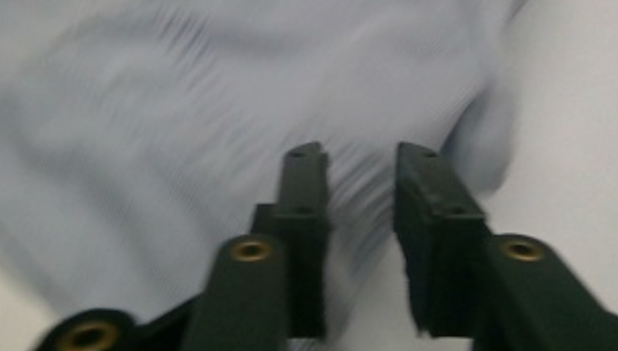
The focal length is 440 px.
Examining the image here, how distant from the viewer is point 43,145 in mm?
179

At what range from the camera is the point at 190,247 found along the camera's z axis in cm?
15.1

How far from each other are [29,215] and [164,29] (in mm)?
103

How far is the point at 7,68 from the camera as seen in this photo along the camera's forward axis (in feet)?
0.66

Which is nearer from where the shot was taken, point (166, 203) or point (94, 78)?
point (166, 203)

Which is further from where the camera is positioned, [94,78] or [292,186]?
[94,78]

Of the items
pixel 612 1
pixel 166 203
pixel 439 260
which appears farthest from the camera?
pixel 612 1

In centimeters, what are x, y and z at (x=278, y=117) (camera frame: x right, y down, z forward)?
(-1.2, -2.4, 18.3)

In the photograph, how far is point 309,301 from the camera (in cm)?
7.8

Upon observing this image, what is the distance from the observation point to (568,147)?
184 millimetres

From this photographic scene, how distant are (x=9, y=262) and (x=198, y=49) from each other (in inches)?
4.50

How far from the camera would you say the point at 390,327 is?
0.15 m

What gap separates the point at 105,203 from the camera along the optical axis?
0.17 m

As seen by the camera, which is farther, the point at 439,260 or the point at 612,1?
the point at 612,1

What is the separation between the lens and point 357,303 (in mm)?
154

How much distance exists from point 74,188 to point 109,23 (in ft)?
0.31

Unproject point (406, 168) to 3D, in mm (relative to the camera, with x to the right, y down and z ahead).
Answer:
(21, -2, 95)

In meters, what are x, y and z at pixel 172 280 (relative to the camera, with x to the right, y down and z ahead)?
(-0.043, 0.033, 0.142)

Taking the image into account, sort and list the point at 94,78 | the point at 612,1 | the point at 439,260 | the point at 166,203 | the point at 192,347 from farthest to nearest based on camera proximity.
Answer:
the point at 612,1 > the point at 94,78 > the point at 166,203 > the point at 439,260 > the point at 192,347

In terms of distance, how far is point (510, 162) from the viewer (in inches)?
7.06

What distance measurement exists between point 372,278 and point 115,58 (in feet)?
0.50

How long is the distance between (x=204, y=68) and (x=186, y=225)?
0.262 feet

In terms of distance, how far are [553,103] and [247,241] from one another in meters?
0.18
